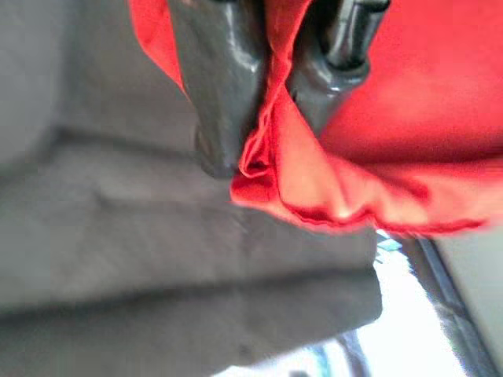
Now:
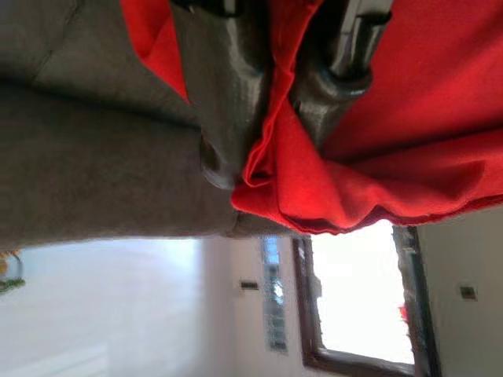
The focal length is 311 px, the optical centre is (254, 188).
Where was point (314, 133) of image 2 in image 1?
on the gripper
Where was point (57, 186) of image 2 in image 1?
out of view
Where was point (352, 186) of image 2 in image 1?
on the gripper
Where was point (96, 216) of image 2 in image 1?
out of view
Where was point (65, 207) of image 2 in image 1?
out of view
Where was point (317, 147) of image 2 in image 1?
on the gripper
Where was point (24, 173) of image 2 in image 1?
out of view
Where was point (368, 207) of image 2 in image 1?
on the gripper
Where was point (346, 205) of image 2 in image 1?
on the gripper
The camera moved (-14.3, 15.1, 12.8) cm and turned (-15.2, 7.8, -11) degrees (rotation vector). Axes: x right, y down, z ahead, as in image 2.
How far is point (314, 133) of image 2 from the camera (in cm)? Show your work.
Match in image 1: it moves with the camera, so can't triangulate
Depth ≈ 6.1 cm
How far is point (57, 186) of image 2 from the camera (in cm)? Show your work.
Match in image 1: out of view, so can't triangulate
Depth ≈ 42.5 cm
